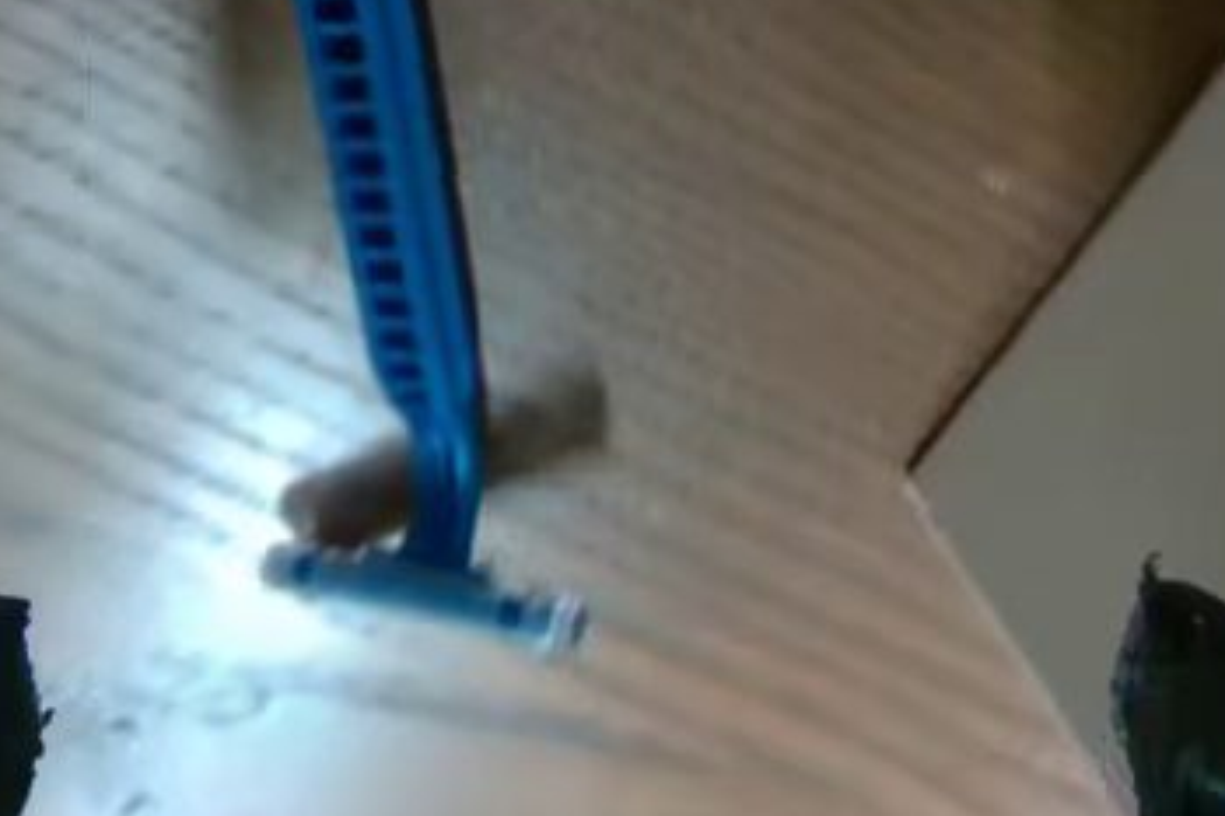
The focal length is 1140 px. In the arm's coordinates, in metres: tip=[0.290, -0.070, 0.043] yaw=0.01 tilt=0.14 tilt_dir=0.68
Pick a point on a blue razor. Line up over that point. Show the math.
Blue razor: at (376, 141)
Going straight down, the gripper lands at: (501, 352)
Gap right in the picture: about -0.015 m
Gap up in the picture: about 0.030 m
Picture right, in the arm's axes = (cos(yaw), sin(yaw)) = (cos(0.01), sin(0.01)) = (1.000, 0.010)
Picture up, in the arm's axes = (-sin(yaw), cos(yaw)) = (-0.010, 1.000)
Move = gap right * picture right + gap up * picture up = -0.015 * (1.000, 0.010) + 0.030 * (-0.010, 1.000) = (-0.015, 0.030) m
Goal = tip + move = (0.290, -0.070) + (-0.015, 0.030) = (0.275, -0.040) m
Length of the move = sqrt((-0.015)^2 + 0.030^2) = 0.034 m
Lined up already (within 0.02 m)? 0.034 >= 0.02, so no
